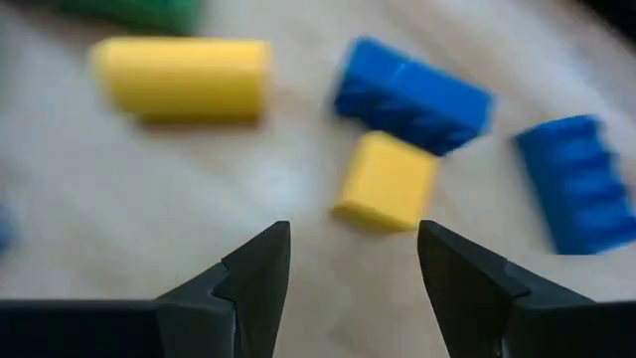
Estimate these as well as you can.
### If the blue block at (579,188) and the small yellow block at (385,198) traded places in a tray, with the blue block at (579,188) moving to where the small yellow block at (385,198) is, which way in the image would the blue block at (579,188) move, right or left?
left

### If this photo were flipped top-to-bottom, would the small yellow block at (385,198) appear to the right or left of the blue block at (579,188)?
left

### Would someone who claims the yellow cylinder at (175,79) lies left of the image centre be mistaken?
no

